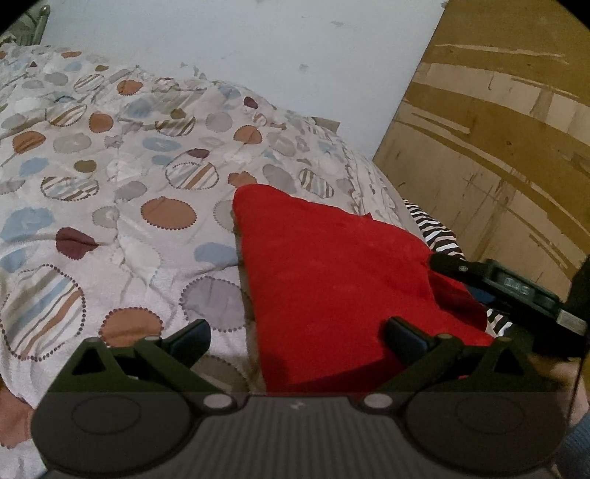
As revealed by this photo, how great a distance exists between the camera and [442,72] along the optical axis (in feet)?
3.42

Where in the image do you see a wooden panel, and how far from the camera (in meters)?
[497,147], 0.757 meters

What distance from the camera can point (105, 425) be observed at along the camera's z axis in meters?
0.04

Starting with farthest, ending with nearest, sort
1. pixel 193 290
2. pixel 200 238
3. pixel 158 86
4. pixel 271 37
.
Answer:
pixel 271 37 > pixel 158 86 > pixel 200 238 > pixel 193 290

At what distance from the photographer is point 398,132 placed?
1.37m

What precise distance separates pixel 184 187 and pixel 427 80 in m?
1.48

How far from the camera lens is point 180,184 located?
0.34 metres

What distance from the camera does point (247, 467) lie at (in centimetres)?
3.7

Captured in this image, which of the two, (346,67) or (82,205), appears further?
(346,67)

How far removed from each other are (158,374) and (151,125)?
51.3cm

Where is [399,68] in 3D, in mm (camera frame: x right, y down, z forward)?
(593, -1096, 1251)

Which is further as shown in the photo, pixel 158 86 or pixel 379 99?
pixel 379 99

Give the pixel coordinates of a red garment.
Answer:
(332, 265)

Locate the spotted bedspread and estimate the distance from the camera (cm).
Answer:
[110, 165], 31.1 cm

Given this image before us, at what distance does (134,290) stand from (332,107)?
1.49 meters

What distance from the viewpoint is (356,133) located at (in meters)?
1.48

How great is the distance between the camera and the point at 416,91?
124.5cm

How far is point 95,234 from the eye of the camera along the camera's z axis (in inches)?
8.20

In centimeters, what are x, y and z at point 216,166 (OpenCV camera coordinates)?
(-12.8, -13.8, 39.9)

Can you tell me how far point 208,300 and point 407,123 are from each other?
149.3 centimetres
